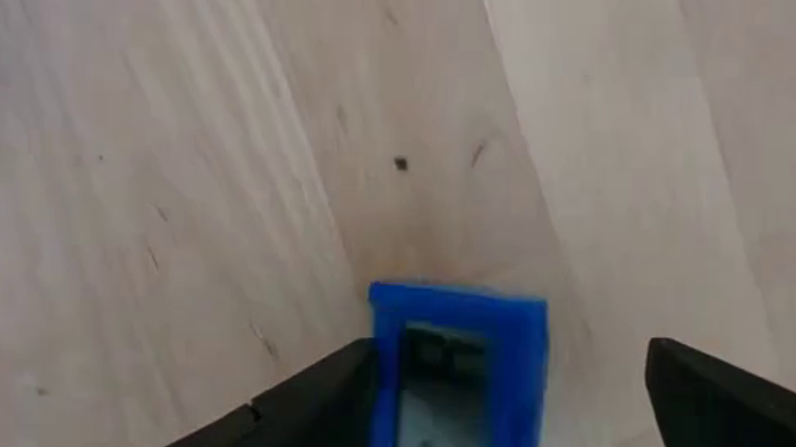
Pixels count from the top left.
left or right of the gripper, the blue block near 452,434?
left
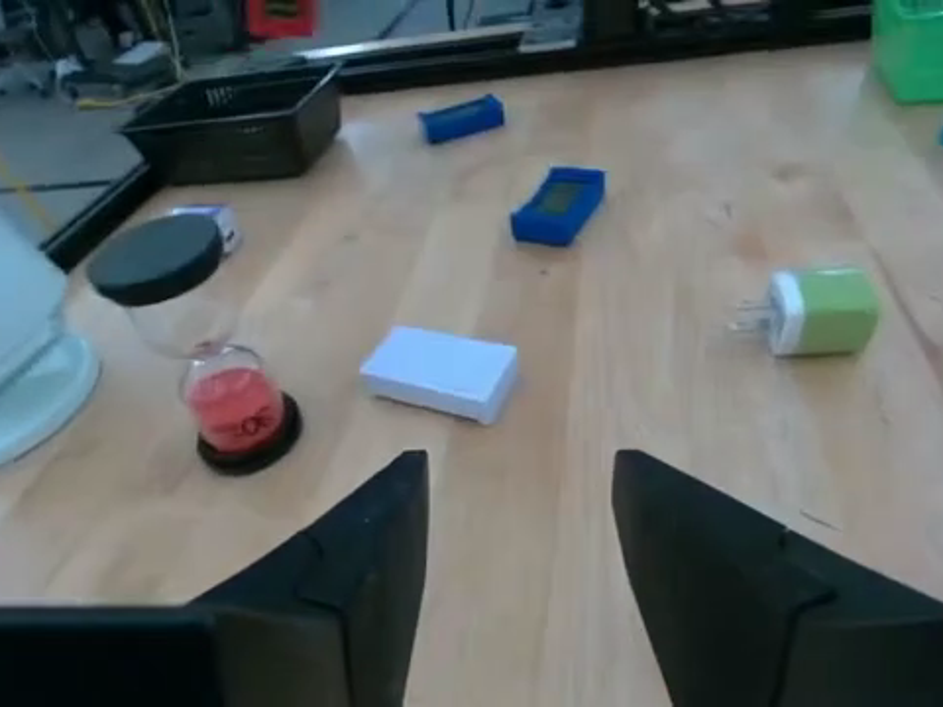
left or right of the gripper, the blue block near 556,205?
right
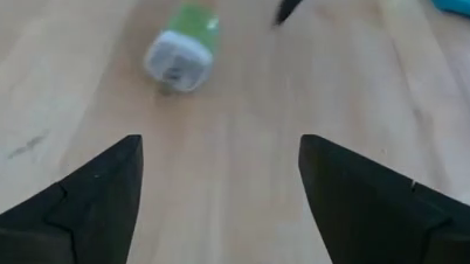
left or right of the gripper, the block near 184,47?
left
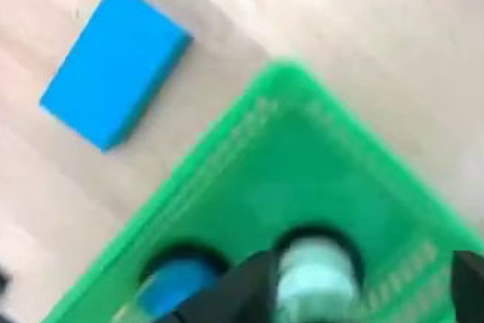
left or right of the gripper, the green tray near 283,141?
left
